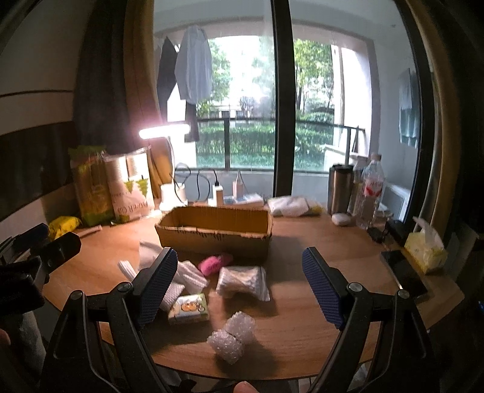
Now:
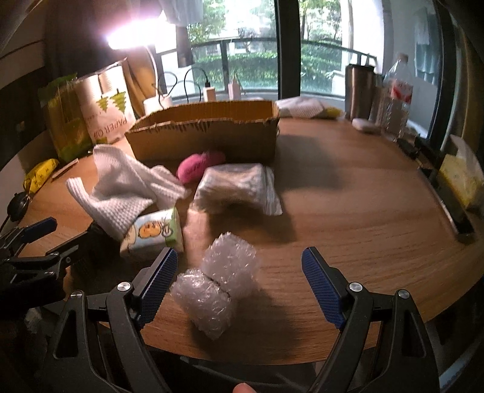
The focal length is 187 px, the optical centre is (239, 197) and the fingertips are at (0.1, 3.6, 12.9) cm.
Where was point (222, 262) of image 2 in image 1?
[237, 326]
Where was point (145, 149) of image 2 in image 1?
[170, 241]
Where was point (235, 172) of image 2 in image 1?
[241, 273]
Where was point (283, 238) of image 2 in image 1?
[270, 313]
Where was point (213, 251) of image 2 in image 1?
[232, 320]
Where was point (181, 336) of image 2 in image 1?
[210, 365]
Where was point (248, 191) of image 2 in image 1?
[250, 286]
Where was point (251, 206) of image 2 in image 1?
[251, 295]
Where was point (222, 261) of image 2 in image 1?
[237, 325]
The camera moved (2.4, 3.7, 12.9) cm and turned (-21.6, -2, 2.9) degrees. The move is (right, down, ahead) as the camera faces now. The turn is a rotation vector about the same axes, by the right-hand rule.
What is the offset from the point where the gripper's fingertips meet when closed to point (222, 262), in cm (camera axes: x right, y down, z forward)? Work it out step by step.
Same point in image 1: (237, 326)
Lens distortion: too large to triangulate
Depth ~ 12.3 cm
Right of the camera ~ -1.2 cm
Down from the camera ~ 4.5 cm
From the fingertips = (right, down, depth) - fingertips = (-1.2, 4.5, 12.3) - (0.1, 3.6, 12.9) = (-1.3, 0.9, -0.6) cm
Between the fingers? yes
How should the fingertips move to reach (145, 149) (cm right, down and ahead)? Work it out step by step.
Same point in image 1: (170, 241)
Lens distortion: too large to triangulate
Depth ~ 28.9 cm
Right of the camera ~ -16.3 cm
Down from the camera ~ -8.4 cm
From the fingertips = (right, down, depth) - fingertips = (-16.3, -8.4, 28.9) - (0.1, 3.6, 12.9) = (-16.4, -12.0, 16.0) cm
Between the fingers? no
